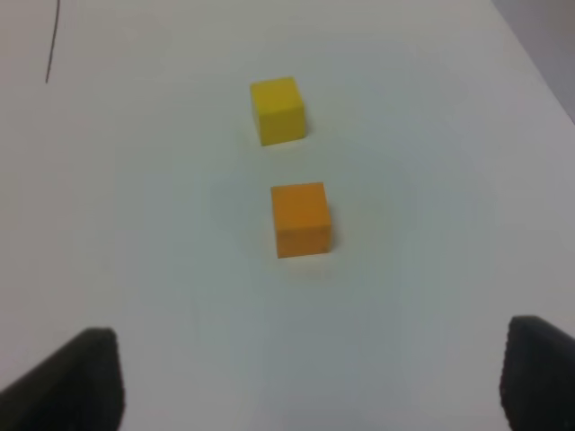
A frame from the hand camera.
The Euclidean distance from the yellow cube at (278, 109) to the orange cube at (300, 219) measures 5 inches.
In this image, the depth of the yellow cube at (278, 109) is roughly 18 inches.
The estimated depth of pixel (368, 191) from the camera is 18 inches.
The range from the camera to the orange cube at (300, 219) is 15 inches.
The distance from pixel (360, 412) to pixel (368, 191) is 7 inches.
Looking through the camera, pixel (512, 318) is about 15 inches away.
